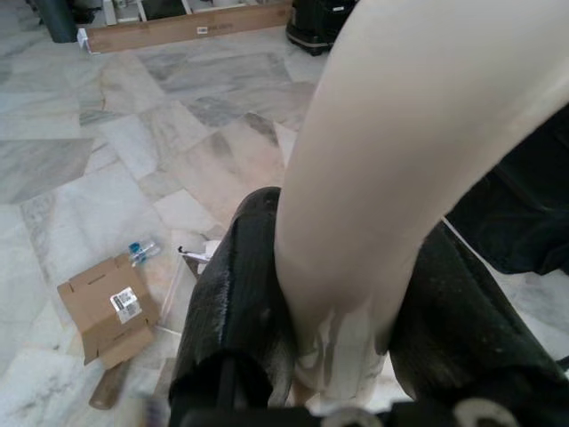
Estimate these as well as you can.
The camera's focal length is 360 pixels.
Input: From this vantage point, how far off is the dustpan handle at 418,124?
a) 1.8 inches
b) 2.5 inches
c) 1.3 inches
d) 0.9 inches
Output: b)
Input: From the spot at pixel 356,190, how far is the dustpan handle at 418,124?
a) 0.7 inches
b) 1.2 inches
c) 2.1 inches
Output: a)
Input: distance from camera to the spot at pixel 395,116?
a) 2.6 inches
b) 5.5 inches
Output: a)
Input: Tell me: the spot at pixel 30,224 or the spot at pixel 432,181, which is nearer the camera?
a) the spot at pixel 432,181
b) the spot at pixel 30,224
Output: a)
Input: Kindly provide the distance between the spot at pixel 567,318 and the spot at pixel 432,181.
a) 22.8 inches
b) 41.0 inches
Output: b)
